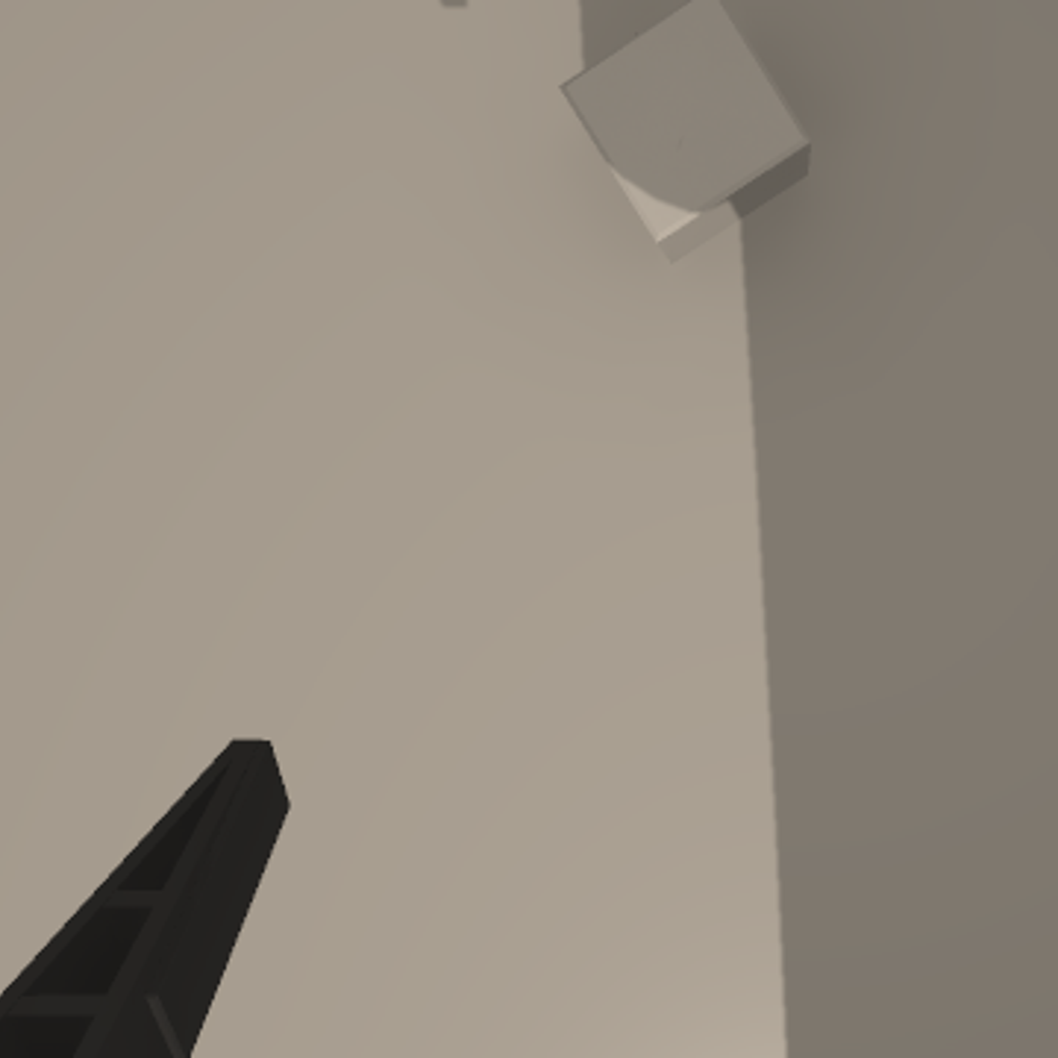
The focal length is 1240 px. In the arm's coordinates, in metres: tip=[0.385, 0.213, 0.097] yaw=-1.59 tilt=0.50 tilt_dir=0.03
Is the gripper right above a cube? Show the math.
Cube: pixel (692, 124)
Going straight down, the gripper lands at: (765, 604)
Error right in the picture ~ -0.009 m
Error up in the picture ~ 0.077 m
Picture right, in the arm's axes = (cos(yaw), sin(yaw)) = (cos(-1.59), sin(-1.59)) = (-0.019, -1.000)
Picture up, in the arm's axes = (-sin(yaw), cos(yaw)) = (1.000, -0.019)
Move = error right * picture right + error up * picture up = -0.009 * (-0.019, -1.000) + 0.077 * (1.000, -0.019) = (0.077, 0.008) m
Target = tip + move = (0.385, 0.213) + (0.077, 0.008) = (0.462, 0.221) m
Distance to move = sqrt(0.077**2 + 0.008**2) = 0.077 m
Lined up (within 0.02 m)? 0.077 >= 0.02, so no
